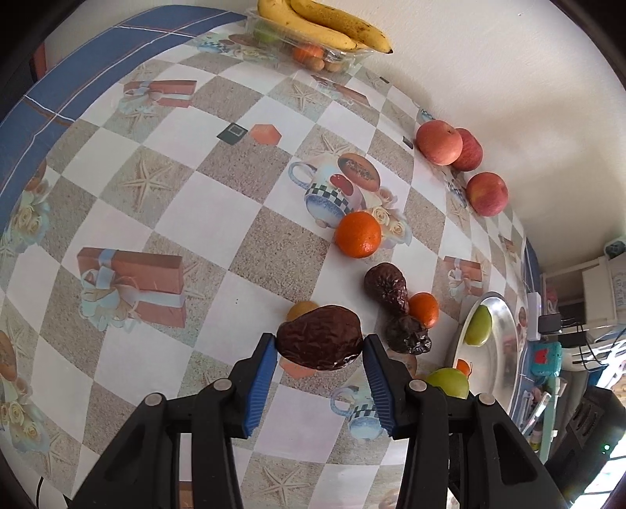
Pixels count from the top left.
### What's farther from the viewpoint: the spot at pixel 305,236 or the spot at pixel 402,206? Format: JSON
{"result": "spot at pixel 402,206"}

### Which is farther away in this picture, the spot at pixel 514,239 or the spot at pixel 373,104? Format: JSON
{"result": "spot at pixel 514,239"}

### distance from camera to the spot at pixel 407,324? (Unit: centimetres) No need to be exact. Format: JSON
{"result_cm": 18}

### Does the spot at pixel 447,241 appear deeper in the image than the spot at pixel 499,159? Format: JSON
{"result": false}

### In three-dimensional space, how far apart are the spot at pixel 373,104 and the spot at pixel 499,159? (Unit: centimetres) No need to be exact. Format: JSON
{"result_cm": 32}

